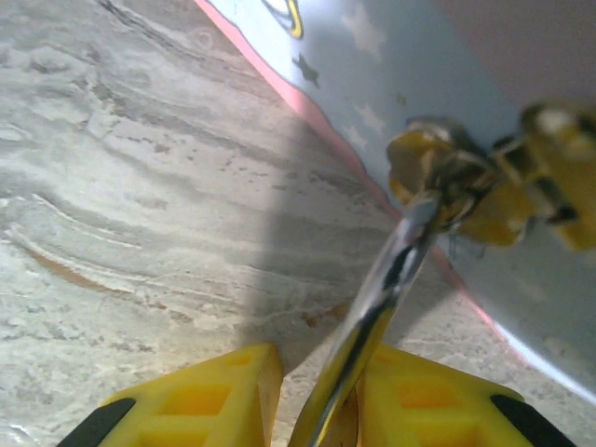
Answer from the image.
The camera sees pixel (x=307, y=249) at a depth of 4 inches.
The distance from the camera to pixel (x=201, y=234) is 3 inches.
As far as I can tell, pixel (x=305, y=316) is 4 inches from the camera.
The estimated depth of pixel (x=271, y=264) from the camera is 4 inches.
Along the camera's viewing axis, pixel (x=15, y=332) is 3 inches out.
